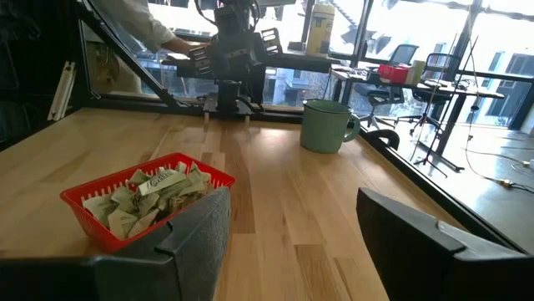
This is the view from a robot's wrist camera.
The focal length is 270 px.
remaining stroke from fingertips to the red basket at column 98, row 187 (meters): 0.174
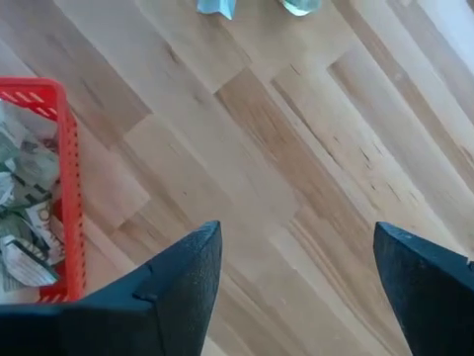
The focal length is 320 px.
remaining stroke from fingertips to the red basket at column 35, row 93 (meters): 0.097
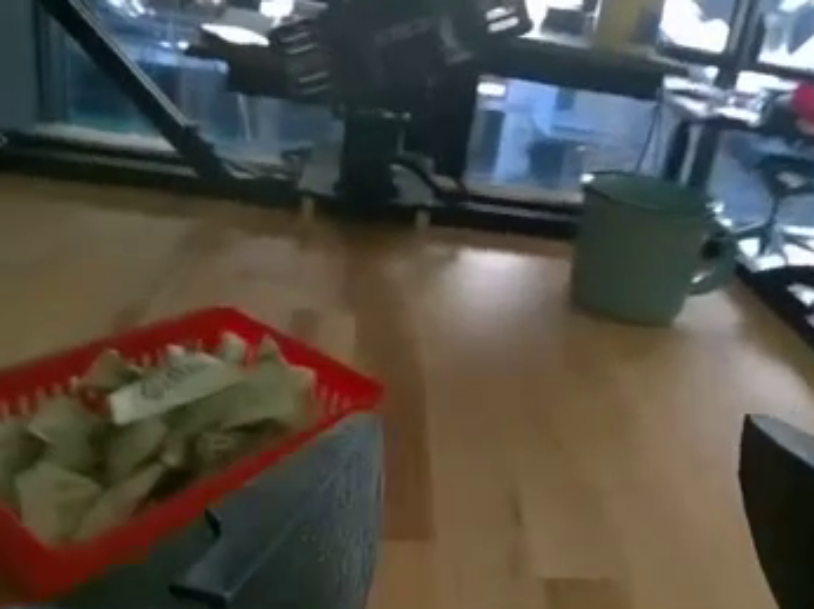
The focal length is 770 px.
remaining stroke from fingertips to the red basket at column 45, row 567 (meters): 0.093
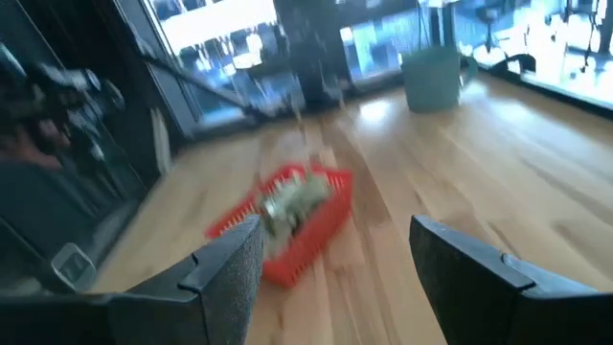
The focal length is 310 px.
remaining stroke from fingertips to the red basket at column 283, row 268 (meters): 0.147
